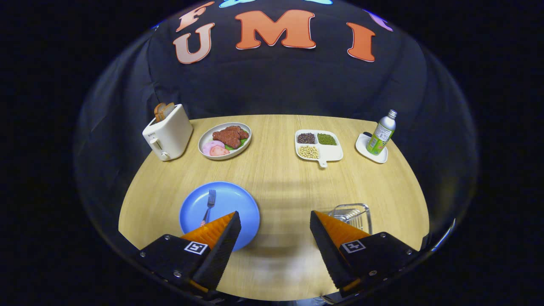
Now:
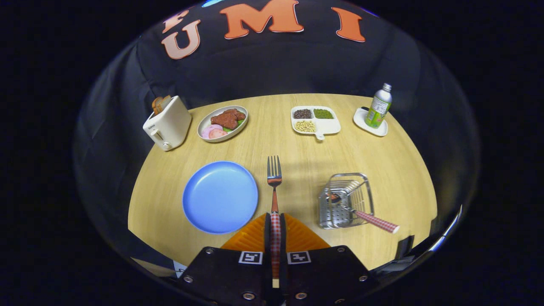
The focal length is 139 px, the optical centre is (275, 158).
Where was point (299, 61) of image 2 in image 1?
[307, 82]
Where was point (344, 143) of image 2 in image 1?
[346, 171]
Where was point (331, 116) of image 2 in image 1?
[334, 142]
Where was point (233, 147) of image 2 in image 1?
[234, 167]
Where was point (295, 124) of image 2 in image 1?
[298, 149]
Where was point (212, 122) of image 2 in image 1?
[214, 138]
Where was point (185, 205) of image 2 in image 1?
[182, 219]
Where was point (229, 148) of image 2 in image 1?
[230, 167]
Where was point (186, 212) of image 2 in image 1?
[182, 226]
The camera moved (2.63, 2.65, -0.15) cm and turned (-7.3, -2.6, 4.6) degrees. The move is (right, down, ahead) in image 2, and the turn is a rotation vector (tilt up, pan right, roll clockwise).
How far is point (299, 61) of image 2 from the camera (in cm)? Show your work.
Match in image 1: (307, 82)
Lens distortion: too large to triangulate
Depth by eye ≈ 48.6 cm
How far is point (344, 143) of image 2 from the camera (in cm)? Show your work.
Match in image 1: (346, 171)
Lens distortion: too large to triangulate
Depth by eye ≈ 37.3 cm
